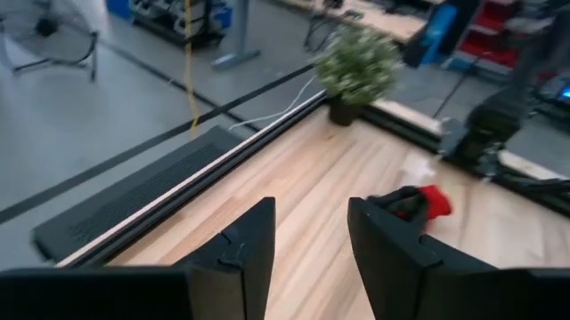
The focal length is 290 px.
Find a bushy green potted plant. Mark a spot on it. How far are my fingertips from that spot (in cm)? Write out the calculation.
Where the fingertips would meet: pixel (314, 212), depth ≈ 11.0 cm
Bushy green potted plant: pixel (357, 63), depth ≈ 57.2 cm
Ahead = object depth - fingertip depth = 57.2 - 11.0 = 46.2 cm
Right of the fingertips ≈ 13.0 cm
Down from the fingertips ≈ -21.6 cm
Straight-line distance = √(ahead² + right² + down²) = √(46.2² + 13.0² + (-21.6)²) = 52.6 cm
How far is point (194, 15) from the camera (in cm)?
267.3
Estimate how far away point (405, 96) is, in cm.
299.4
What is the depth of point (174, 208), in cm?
42.6
